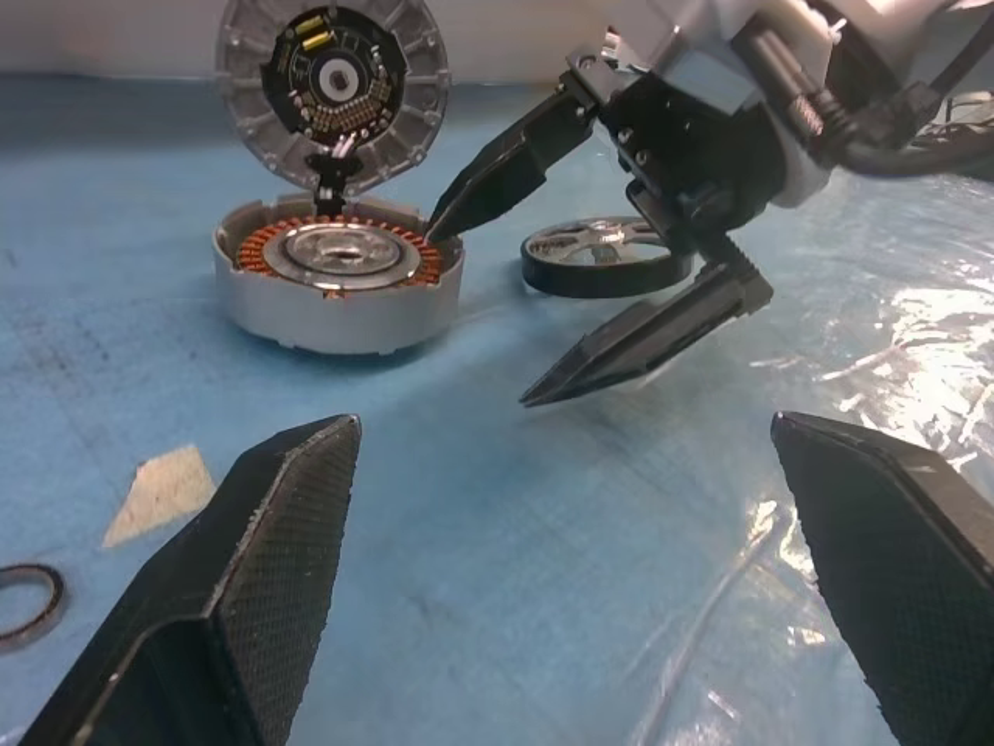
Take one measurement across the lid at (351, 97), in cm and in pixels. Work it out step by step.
Real span ≈ 8.8 cm
Endpoints: (224, 97), (446, 97)
Span in the image = 446 − 224 = 222 px
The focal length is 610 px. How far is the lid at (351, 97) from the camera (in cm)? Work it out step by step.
Distance = focal length × real span / span in the image = 610 × 8.8 / 222 = 24.2 cm
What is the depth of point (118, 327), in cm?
22.3
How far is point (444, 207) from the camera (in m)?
0.224
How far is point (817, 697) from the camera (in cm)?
14.5
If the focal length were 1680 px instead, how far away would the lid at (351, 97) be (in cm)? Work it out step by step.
Distance = focal length × real span / span in the image = 1680 × 8.8 / 222 = 66.6 cm
